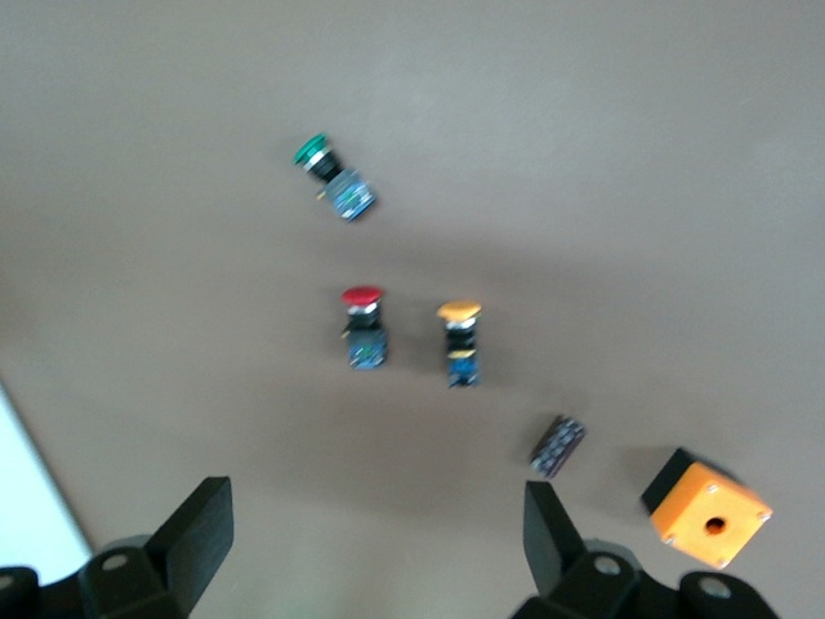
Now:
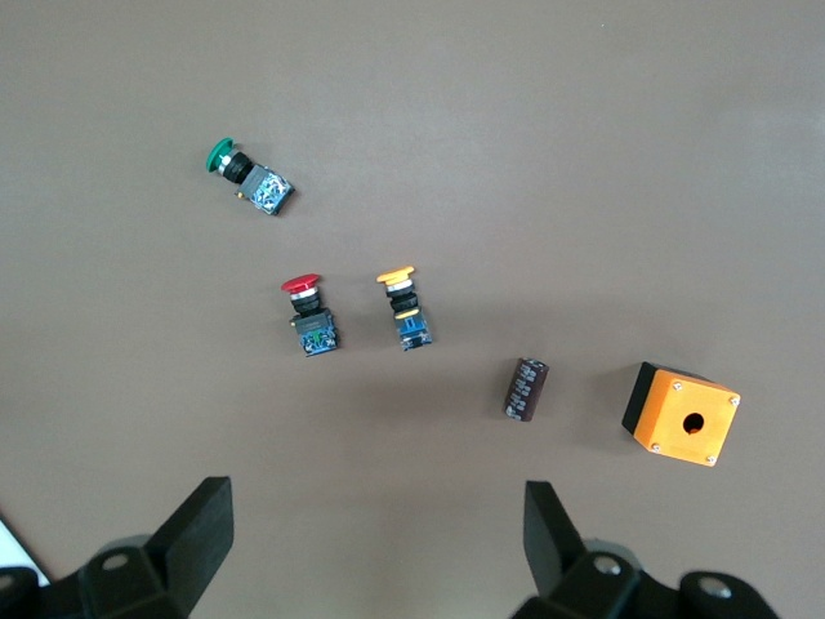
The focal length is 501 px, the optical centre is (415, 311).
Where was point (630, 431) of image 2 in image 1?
[649, 510]
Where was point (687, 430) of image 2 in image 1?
[708, 530]
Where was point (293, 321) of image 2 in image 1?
[346, 332]
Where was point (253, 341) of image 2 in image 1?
[301, 337]
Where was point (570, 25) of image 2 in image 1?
[712, 93]
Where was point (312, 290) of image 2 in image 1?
[372, 307]
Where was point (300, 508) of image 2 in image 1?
[311, 500]
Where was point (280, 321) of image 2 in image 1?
[332, 325]
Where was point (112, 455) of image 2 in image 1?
[143, 410]
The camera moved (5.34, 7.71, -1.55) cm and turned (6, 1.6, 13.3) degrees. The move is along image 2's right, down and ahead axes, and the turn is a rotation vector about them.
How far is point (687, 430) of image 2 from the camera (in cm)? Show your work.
In image 1: (708, 530)
Lens distortion: small
Without the rotation = (708, 530) rotated by (-6, -1.6, -13.3) degrees = (752, 515)
Parallax in y = 515 − 430 = 85 px
Pixels from centre = 515 − 311 = 204 px
Depth = (focal length × move down − pixels from centre × move ahead) ÷ parallax = (501 × 7.71 − 204 × (-1.55)) ÷ 85 = (3862.71 − (-316.2)) ÷ 85 = 4178.91 ÷ 85 = 49.2 cm
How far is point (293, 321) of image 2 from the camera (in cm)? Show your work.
In image 1: (346, 332)
Lens distortion: small
Without the rotation = (346, 332) rotated by (-6, -1.6, -13.3) degrees = (344, 402)
Parallax in y = 402 − 321 = 81 px
Pixels from centre = 402 − 311 = 91 px
Depth = (focal length × move down − pixels from centre × move ahead) ÷ parallax = (501 × 7.71 − 91 × (-1.55)) ÷ 81 = (3862.71 − (-141.05)) ÷ 81 = 4003.76 ÷ 81 = 49.4 cm
